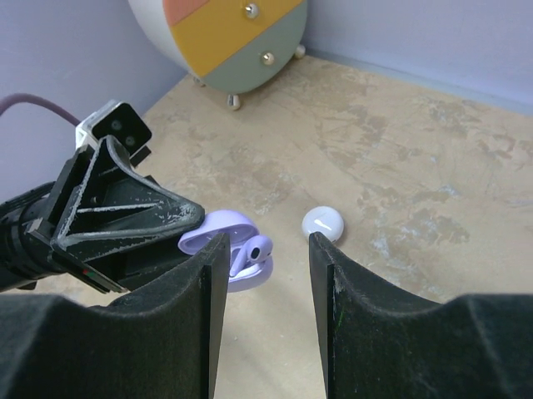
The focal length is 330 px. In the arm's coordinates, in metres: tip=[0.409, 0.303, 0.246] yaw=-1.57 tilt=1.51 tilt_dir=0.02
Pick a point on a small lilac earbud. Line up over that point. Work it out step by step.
Small lilac earbud: pixel (256, 249)
Spot straight below the gripper: (343, 342)
Offset right in the picture ≈ -0.013 m
Offset up in the picture ≈ 0.005 m
Picture right, in the arm's axes = (cos(yaw), sin(yaw)) = (cos(-1.57), sin(-1.57)) = (0.001, -1.000)
Picture up, in the arm's axes = (-sin(yaw), cos(yaw)) = (1.000, 0.001)
Move = offset right × picture right + offset up × picture up = -0.013 × (0.001, -1.000) + 0.005 × (1.000, 0.001) = (0.005, 0.013) m
New position = tip + move = (0.409, 0.303) + (0.005, 0.013) = (0.414, 0.316) m
Length of the move = √(0.005² + 0.013²) = 0.014 m
Lined up to begin with (within 0.02 m)? 0.014 < 0.02, so yes
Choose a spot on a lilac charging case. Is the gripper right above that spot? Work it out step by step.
Lilac charging case: pixel (230, 222)
Spot straight below the gripper: (343, 342)
Offset right in the picture ≈ -0.027 m
Offset up in the picture ≈ 0.021 m
Picture right, in the arm's axes = (cos(yaw), sin(yaw)) = (cos(-1.57), sin(-1.57)) = (0.001, -1.000)
Picture up, in the arm's axes = (-sin(yaw), cos(yaw)) = (1.000, 0.001)
Move = offset right × picture right + offset up × picture up = -0.027 × (0.001, -1.000) + 0.021 × (1.000, 0.001) = (0.021, 0.027) m
New position = tip + move = (0.409, 0.303) + (0.021, 0.027) = (0.430, 0.330) m
Length of the move = √(0.021² + 0.027²) = 0.034 m
Lined up (within 0.02 m)? 0.034 ≥ 0.02, so no
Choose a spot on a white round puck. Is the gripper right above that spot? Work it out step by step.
White round puck: pixel (322, 219)
Spot straight below the gripper: (343, 342)
Offset right in the picture ≈ -0.004 m
Offset up in the picture ≈ 0.131 m
Picture right, in the arm's axes = (cos(yaw), sin(yaw)) = (cos(-1.57), sin(-1.57)) = (0.001, -1.000)
Picture up, in the arm's axes = (-sin(yaw), cos(yaw)) = (1.000, 0.001)
Move = offset right × picture right + offset up × picture up = -0.004 × (0.001, -1.000) + 0.131 × (1.000, 0.001) = (0.131, 0.004) m
New position = tip + move = (0.409, 0.303) + (0.131, 0.004) = (0.540, 0.307) m
Length of the move = √(0.131² + 0.004²) = 0.131 m
Lined up (within 0.02 m)? 0.131 ≥ 0.02, so no
